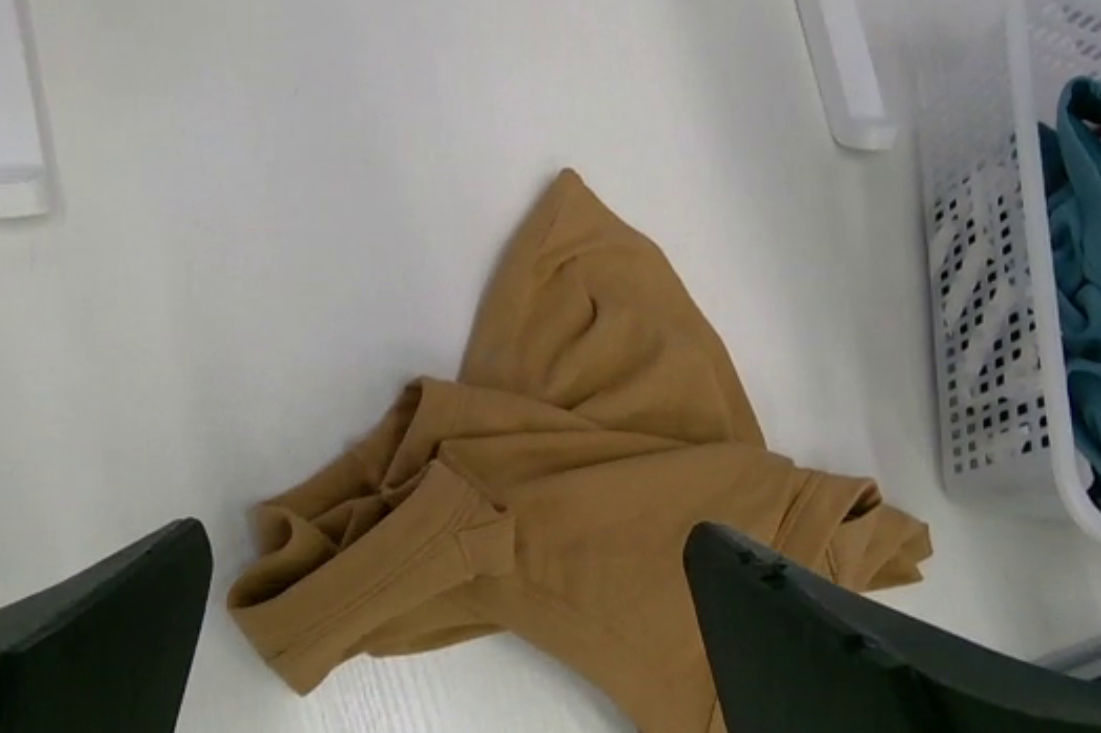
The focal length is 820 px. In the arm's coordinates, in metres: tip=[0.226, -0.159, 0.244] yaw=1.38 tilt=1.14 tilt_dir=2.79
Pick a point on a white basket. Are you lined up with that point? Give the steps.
White basket: at (1005, 452)
Spot straight below the gripper: (301, 601)
Error right in the image ≈ 0.377 m
Error up in the image ≈ 0.089 m
Image right, in the arm's axes = (cos(yaw), sin(yaw)) = (cos(1.38), sin(1.38)) = (0.190, 0.982)
Image up, in the arm's axes = (-sin(yaw), cos(yaw)) = (-0.982, 0.190)
Move = error right · image right + error up · image up = 0.377 · (0.190, 0.982) + 0.089 · (-0.982, 0.190) = (-0.016, 0.387) m
Target = tip + move = (0.226, -0.159) + (-0.016, 0.387) = (0.210, 0.228) m
Length of the move = √((-0.016)² + 0.387²) = 0.387 m
Lined up (within 0.02 m)? 0.387 ≥ 0.02, so no
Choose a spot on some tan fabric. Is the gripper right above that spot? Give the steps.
Tan fabric: at (526, 496)
Spot straight below the gripper: (301, 601)
Error right in the image ≈ 0.098 m
Error up in the image ≈ 0.050 m
Image right, in the arm's axes = (cos(yaw), sin(yaw)) = (cos(1.38), sin(1.38)) = (0.190, 0.982)
Image up, in the arm's axes = (-sin(yaw), cos(yaw)) = (-0.982, 0.190)
Move = error right · image right + error up · image up = 0.098 · (0.190, 0.982) + 0.050 · (-0.982, 0.190) = (-0.030, 0.106) m
Target = tip + move = (0.226, -0.159) + (-0.030, 0.106) = (0.196, -0.053) m
Length of the move = √((-0.030)² + 0.106²) = 0.110 m
Lined up (within 0.02 m)? 0.110 ≥ 0.02, so no
